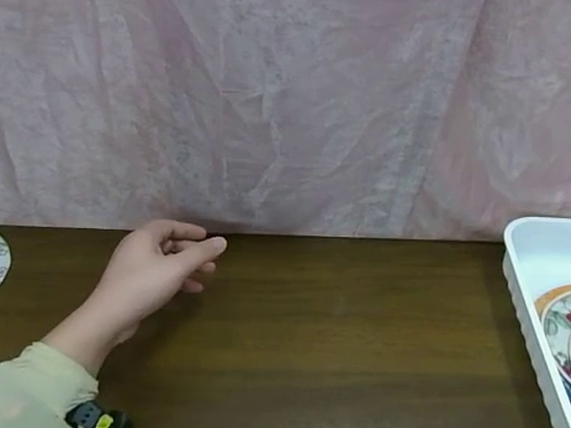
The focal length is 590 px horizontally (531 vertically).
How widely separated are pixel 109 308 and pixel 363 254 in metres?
0.37

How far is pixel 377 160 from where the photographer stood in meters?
0.68

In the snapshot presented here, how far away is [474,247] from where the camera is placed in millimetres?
796

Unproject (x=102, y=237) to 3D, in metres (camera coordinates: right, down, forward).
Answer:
(-0.243, 0.032, 0.808)

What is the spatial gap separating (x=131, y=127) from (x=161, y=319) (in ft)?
0.77

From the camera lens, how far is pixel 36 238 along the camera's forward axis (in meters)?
0.78

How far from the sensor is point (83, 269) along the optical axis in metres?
0.75

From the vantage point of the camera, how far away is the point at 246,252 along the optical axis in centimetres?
77.4

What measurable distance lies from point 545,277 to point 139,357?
47.4 centimetres

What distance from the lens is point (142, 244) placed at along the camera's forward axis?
0.56m

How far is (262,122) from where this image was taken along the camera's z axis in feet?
2.00

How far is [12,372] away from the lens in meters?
0.47

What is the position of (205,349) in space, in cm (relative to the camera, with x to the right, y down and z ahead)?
(-8.3, 15.3, 65.0)

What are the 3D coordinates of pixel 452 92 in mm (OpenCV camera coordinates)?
(174, -140, 602)

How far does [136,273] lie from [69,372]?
0.10 m

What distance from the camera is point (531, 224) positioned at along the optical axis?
2.305 feet
